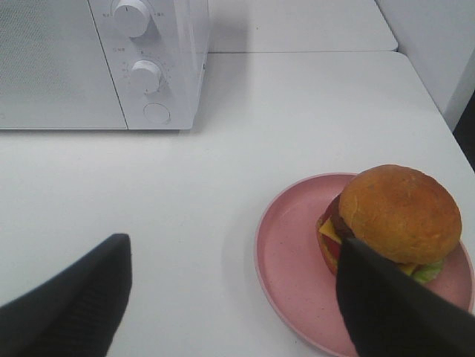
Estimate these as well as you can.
The pink plate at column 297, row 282 has a depth from the camera of 36.4 centimeters.
In the plane at right angles to the fingers, the tool must move to align with the pink plate by 6.2 centimeters to the right and 16.4 centimeters down.
The forward distance from the fingertips along the gripper's pointing direction to the burger is 17.9 centimeters.
The lateral correction needed for the burger is to the right.
